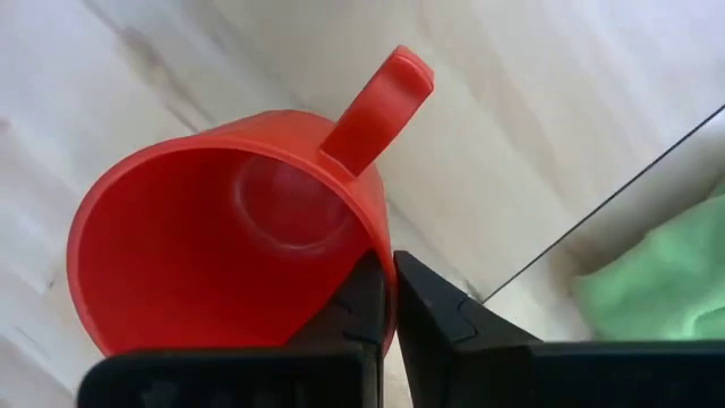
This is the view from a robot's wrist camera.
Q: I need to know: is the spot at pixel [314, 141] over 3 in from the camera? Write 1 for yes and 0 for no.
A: 1
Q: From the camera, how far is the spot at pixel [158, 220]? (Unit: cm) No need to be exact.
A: The camera is 13 cm from the spot at pixel [158, 220].
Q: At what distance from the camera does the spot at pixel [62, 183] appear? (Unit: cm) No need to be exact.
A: Looks like 27 cm.
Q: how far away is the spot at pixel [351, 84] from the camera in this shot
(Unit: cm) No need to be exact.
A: About 21 cm.
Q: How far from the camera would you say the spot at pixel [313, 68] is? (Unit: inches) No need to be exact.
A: The depth is 8 in.
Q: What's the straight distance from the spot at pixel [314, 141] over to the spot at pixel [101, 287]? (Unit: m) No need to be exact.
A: They're about 0.07 m apart.
